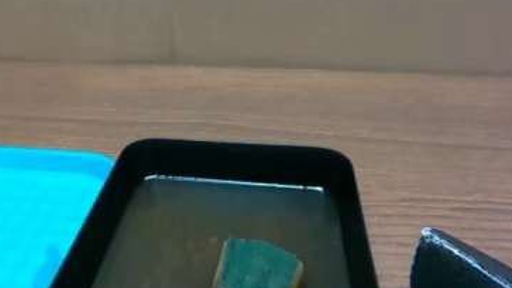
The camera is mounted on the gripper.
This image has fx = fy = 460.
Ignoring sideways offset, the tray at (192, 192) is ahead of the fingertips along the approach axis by 0.245 metres.
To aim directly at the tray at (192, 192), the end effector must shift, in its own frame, down.
